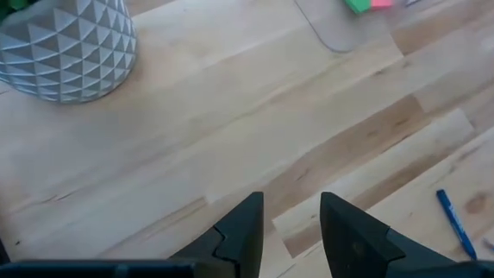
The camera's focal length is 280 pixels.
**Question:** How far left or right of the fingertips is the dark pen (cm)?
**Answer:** right: 18.9 cm

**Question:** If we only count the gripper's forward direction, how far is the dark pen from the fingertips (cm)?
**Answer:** 19.2 cm

